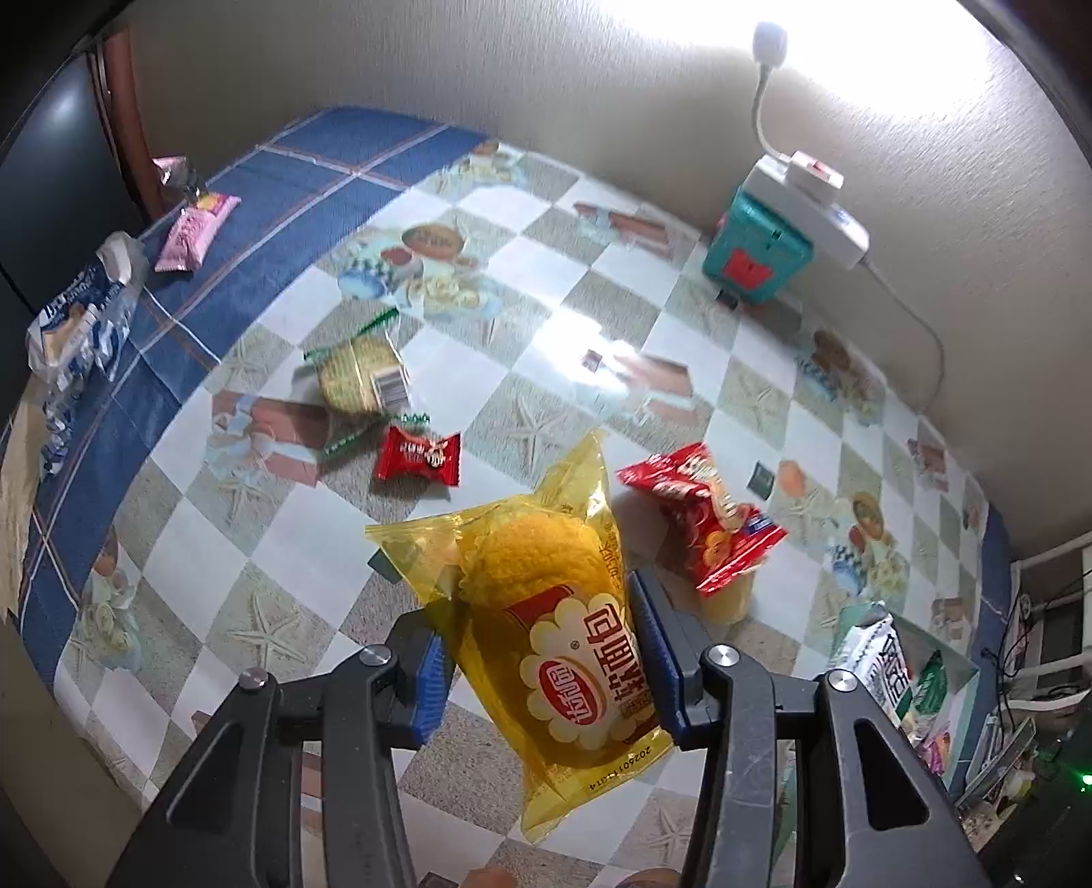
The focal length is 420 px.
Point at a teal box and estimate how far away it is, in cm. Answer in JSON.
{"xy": [756, 251], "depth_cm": 28.7}
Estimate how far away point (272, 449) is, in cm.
21.2
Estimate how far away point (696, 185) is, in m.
0.326
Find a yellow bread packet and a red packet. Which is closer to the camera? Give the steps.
Yellow bread packet: at (521, 584), depth ≈ 9.0 cm
Red packet: at (407, 454), depth ≈ 21.4 cm
Comparison: 9.0 < 21.4
Closer: yellow bread packet
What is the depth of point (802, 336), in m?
0.344
